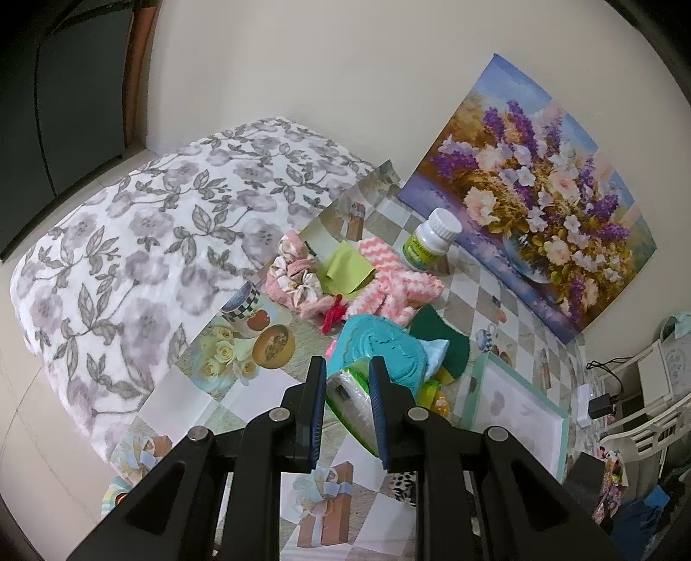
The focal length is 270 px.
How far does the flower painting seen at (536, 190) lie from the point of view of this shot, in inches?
15.5
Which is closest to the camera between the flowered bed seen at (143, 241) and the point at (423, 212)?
flowered bed seen at (143, 241)
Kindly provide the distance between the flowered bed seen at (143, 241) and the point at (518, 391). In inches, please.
24.1
